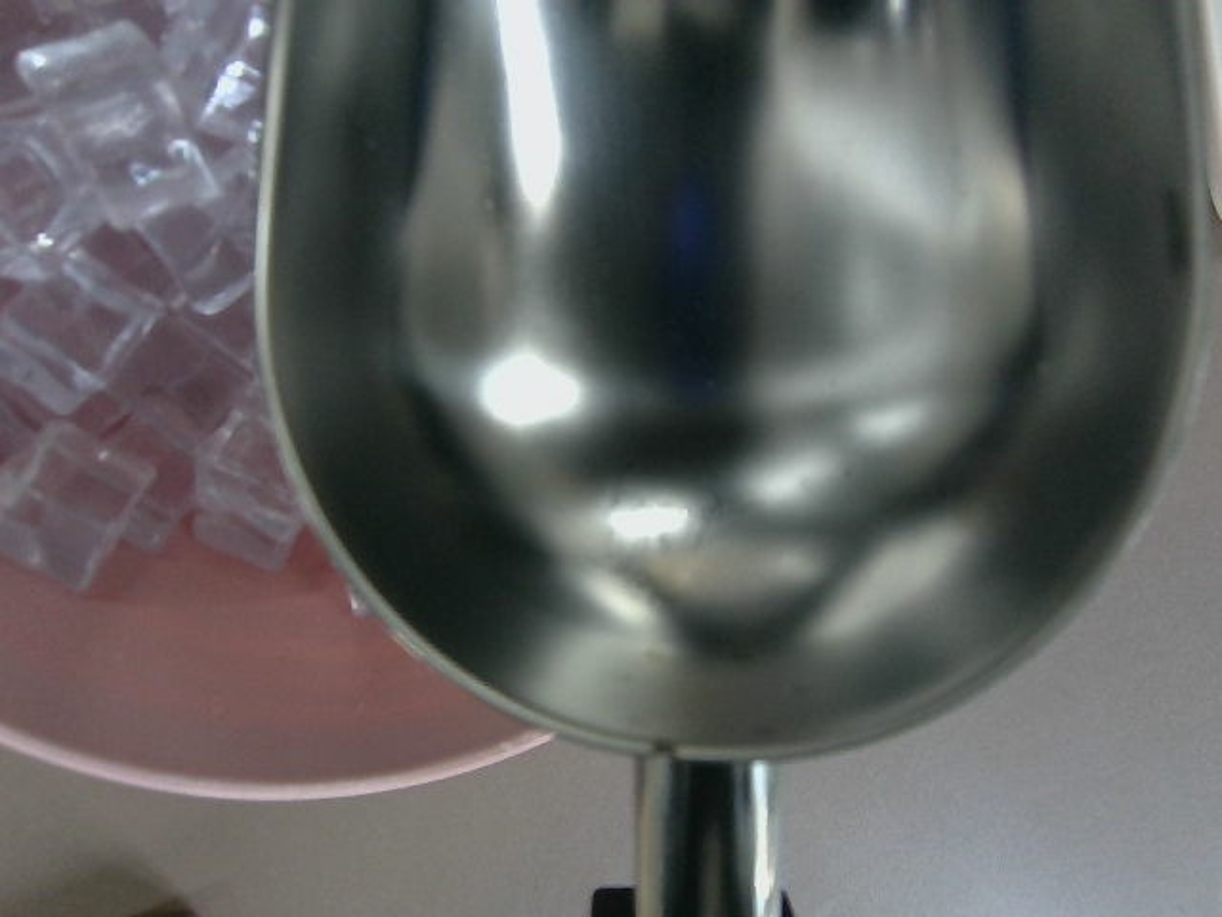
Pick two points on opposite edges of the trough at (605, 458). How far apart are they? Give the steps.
Actual span: about 12.0 cm
Edge pixels: (287, 458), (1167, 458)
Apparent span = 1167 - 287 = 880 px
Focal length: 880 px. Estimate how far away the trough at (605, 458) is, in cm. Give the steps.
Depth = focal length * actual span / apparent span = 880 * 12.0 / 880 = 12.0 cm
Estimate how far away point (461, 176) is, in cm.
12.5
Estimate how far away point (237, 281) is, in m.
0.170
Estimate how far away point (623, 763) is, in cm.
27.3
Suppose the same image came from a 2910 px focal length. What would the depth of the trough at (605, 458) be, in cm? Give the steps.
Depth = focal length * actual span / apparent span = 2910 * 12.0 / 880 = 39.7 cm
